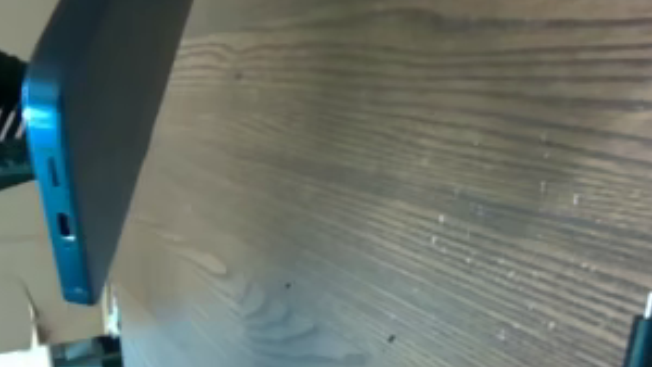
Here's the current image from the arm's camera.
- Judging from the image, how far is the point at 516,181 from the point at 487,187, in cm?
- About 1.3cm
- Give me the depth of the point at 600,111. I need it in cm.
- About 21.3cm
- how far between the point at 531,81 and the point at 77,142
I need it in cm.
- About 15.2cm
